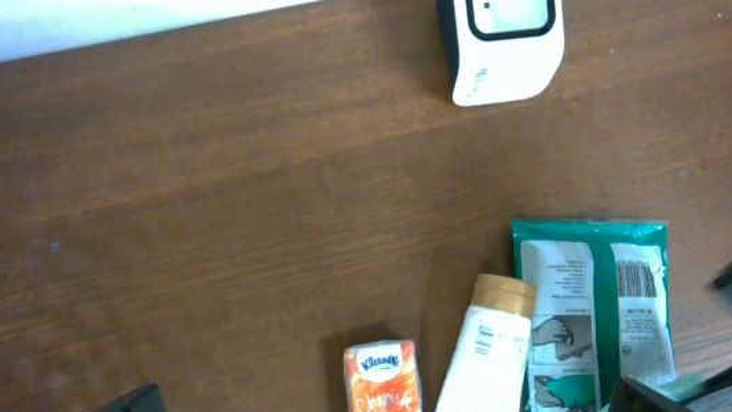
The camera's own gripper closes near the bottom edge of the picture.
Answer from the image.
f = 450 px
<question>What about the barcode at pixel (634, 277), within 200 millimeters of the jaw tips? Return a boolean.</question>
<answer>false</answer>
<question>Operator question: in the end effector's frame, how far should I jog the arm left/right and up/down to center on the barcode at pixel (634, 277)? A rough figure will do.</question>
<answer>207 millimeters to the right and 115 millimeters down</answer>
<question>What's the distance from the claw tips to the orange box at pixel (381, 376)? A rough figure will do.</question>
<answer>249 millimeters</answer>
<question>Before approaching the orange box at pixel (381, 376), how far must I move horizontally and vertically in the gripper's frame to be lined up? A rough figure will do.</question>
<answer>7 millimeters to the left and 162 millimeters down</answer>
